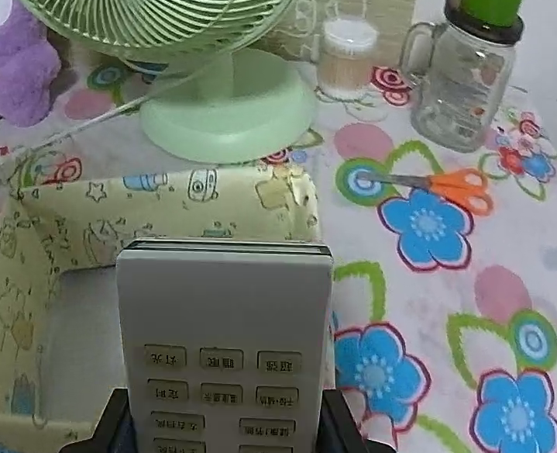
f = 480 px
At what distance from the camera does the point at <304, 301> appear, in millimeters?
The depth is 93 mm.

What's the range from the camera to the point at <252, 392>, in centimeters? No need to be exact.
Roughly 10 cm from the viewpoint.

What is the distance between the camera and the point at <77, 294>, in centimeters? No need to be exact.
Roughly 33 cm.

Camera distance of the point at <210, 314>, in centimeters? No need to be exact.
I'd say 9 cm.

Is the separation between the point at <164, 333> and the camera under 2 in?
No

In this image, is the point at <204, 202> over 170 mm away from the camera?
Yes

